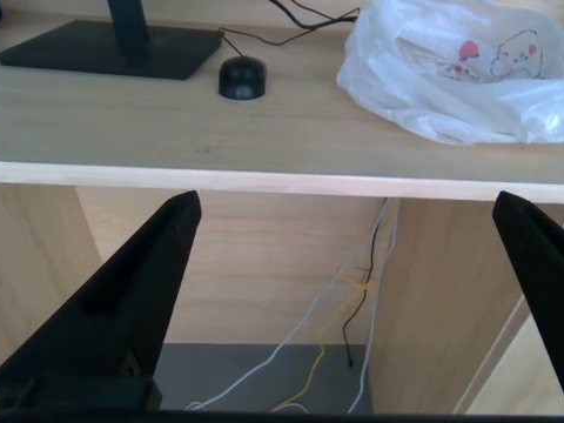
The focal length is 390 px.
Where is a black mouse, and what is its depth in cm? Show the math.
Location: (242, 69)
Edges: (219, 78), (266, 78)
Apparent size = 266 - 219 = 47 px
Actual size ≈ 5.2 cm
Distance from the camera = focal length × actual size / apparent size = 390 × 5.2 / 47 = 43.1 cm
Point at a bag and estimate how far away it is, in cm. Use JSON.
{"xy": [467, 68], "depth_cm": 55.1}
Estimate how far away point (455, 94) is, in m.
0.345
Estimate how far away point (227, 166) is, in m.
0.309
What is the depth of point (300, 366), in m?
1.209
